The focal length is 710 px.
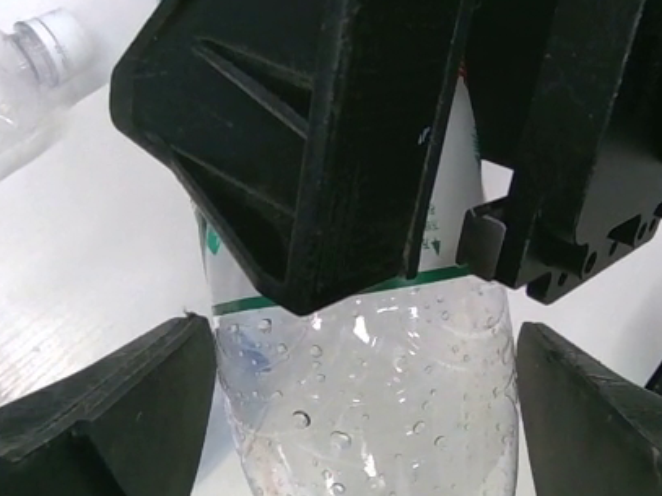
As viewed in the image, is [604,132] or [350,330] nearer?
[604,132]

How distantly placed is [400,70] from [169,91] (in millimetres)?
57

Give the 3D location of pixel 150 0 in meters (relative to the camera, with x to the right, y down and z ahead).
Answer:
(-0.101, -0.139, 0.406)

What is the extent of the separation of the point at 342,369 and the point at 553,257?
0.05 metres

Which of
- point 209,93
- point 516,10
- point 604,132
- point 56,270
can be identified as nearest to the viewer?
point 604,132

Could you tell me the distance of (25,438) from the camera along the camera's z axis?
0.281 ft

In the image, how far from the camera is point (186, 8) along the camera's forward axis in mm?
120

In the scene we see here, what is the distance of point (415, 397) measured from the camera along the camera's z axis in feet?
0.41

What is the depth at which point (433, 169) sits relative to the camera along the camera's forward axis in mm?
100

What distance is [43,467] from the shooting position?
81mm

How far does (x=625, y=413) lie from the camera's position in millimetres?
88

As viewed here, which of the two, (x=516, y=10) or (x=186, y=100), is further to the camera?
(x=516, y=10)

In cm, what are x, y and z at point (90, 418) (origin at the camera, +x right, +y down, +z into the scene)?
(-3.1, 2.2, 9.3)

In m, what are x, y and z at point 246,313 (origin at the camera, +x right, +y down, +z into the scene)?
(-0.015, 0.012, 0.131)

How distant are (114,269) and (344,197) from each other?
293 millimetres

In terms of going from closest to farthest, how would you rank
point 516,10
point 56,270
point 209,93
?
point 209,93 → point 516,10 → point 56,270

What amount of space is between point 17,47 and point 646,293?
0.39 m

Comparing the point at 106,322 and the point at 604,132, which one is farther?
the point at 106,322

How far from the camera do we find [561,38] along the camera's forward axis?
0.264ft

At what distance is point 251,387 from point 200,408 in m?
0.02

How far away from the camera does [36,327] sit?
34.3cm

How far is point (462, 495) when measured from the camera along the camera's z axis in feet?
0.42

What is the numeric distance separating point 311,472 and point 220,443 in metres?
0.24
